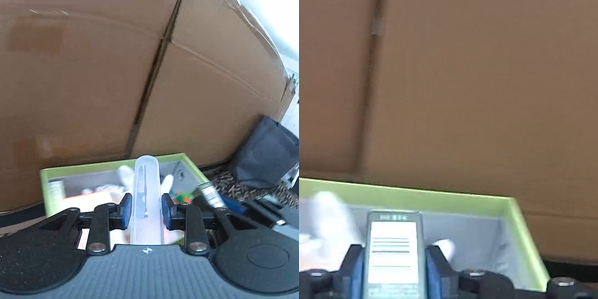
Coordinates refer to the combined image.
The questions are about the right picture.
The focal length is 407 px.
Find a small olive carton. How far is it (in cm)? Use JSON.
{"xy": [394, 278], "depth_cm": 10.8}
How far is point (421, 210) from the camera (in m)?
0.308
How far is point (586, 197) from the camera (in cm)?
33.1
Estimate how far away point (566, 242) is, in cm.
35.3
